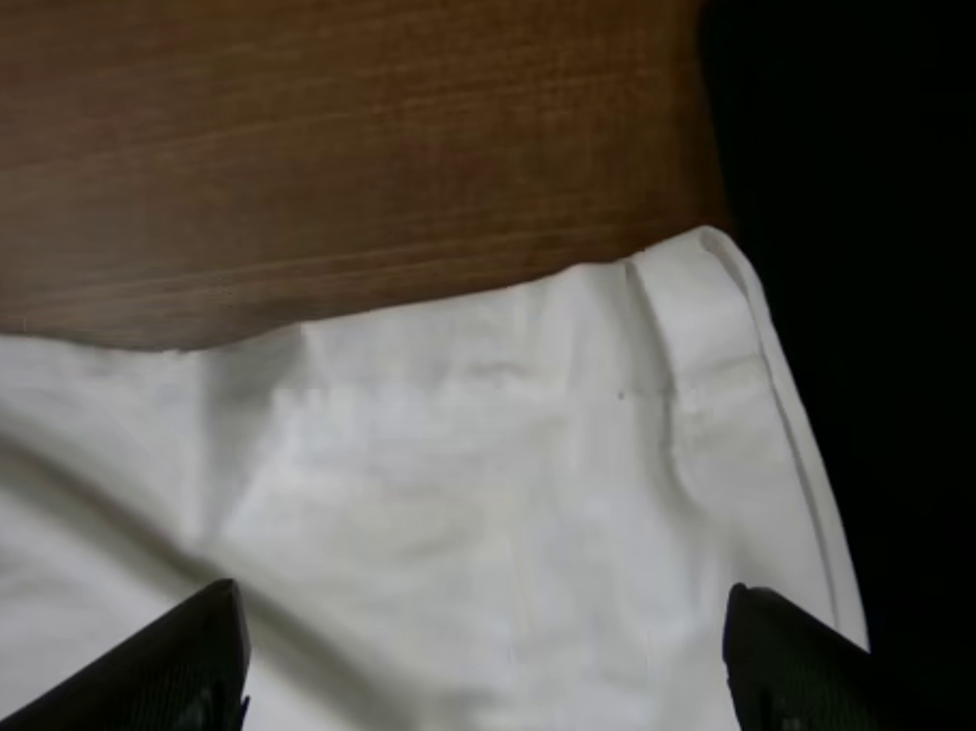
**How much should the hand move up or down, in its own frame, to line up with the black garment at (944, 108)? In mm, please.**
up: 57 mm

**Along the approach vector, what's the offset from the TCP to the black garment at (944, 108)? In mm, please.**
118 mm

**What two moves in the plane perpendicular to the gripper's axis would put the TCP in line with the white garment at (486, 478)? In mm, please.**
left: 4 mm / down: 42 mm

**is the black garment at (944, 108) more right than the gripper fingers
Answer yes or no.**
yes

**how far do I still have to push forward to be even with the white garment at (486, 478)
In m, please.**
0.095 m

